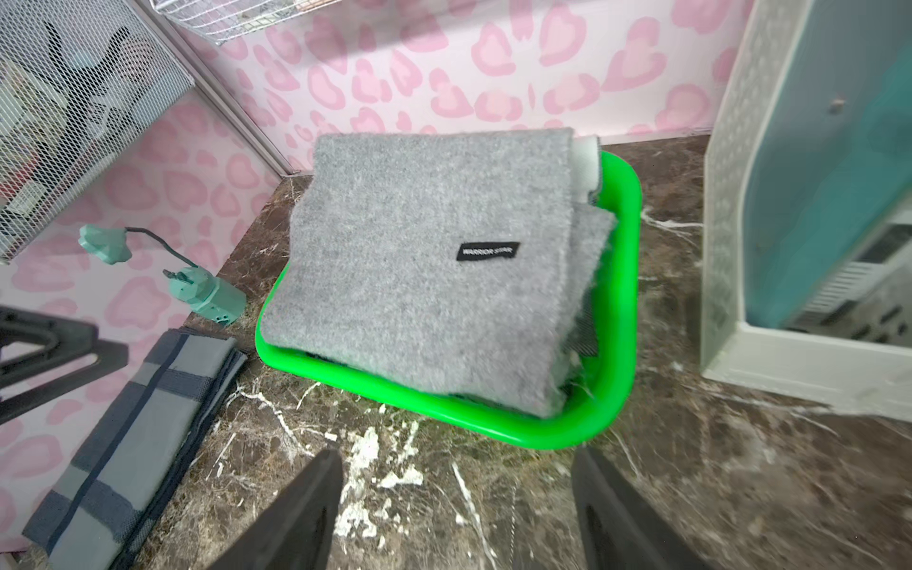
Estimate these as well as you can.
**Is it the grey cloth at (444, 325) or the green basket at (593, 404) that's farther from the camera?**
The grey cloth.

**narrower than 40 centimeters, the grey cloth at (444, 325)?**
Yes.

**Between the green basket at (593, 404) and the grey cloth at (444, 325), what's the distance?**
11.1 centimeters.

